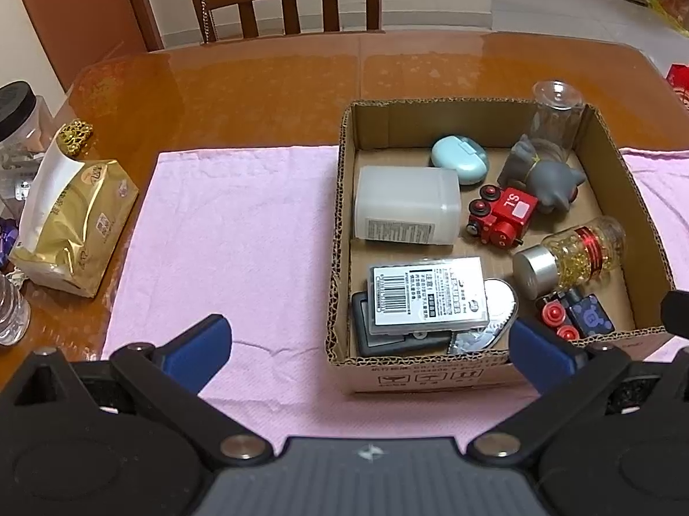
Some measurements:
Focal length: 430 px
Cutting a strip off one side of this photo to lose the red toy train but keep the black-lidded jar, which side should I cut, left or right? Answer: right
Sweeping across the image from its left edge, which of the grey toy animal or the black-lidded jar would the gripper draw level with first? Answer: the black-lidded jar
